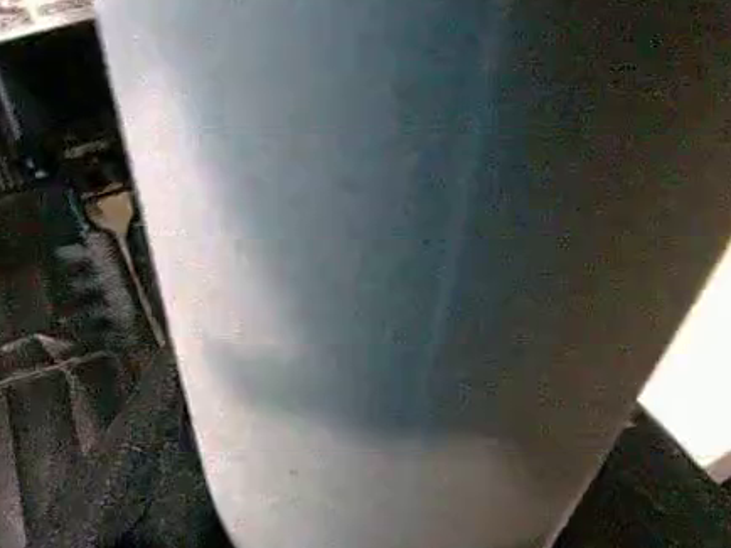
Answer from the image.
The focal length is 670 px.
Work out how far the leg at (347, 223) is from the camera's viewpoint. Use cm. 4.5 centimeters
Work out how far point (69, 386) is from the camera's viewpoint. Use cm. 19.1 centimeters
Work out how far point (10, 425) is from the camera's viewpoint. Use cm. 18.2 centimeters
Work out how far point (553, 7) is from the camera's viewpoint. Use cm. 3.6 centimeters
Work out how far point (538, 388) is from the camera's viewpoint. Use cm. 5.4 centimeters
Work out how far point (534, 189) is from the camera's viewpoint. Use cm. 4.2 centimeters
